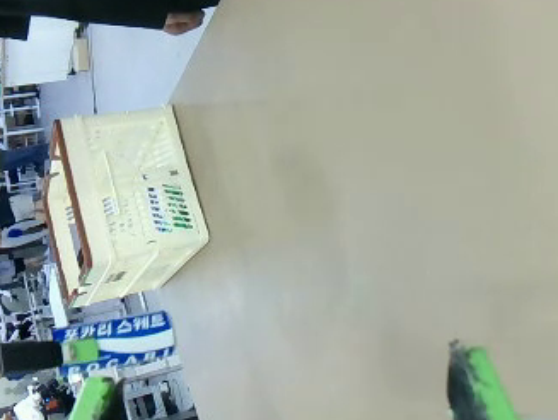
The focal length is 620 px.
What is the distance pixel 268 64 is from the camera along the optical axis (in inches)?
28.74

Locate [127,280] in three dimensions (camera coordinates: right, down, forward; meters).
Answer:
(-0.264, 0.123, 1.046)

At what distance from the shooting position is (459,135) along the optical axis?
0.473 metres

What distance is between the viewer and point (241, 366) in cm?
96.8

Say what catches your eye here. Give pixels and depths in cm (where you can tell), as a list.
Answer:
- held can [116, 337]
- basket [128, 205]: 93.2 cm

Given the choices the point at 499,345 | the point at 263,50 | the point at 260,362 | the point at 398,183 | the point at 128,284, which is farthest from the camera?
the point at 128,284

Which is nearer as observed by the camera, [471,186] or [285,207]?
[471,186]

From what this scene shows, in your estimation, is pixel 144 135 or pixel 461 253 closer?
pixel 461 253

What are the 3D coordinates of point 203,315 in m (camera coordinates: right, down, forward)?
(-0.134, 0.187, 1.086)

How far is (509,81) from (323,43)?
0.249 metres

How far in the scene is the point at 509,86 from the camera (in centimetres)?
41.8

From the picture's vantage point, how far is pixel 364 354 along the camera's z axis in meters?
0.647

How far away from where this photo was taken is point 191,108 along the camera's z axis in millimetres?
983

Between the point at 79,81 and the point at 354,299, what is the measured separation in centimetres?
504.4

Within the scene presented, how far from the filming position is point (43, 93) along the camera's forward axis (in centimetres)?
521.2

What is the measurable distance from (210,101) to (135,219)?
213 millimetres

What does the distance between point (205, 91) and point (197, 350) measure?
509 millimetres

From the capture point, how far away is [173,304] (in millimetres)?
1245
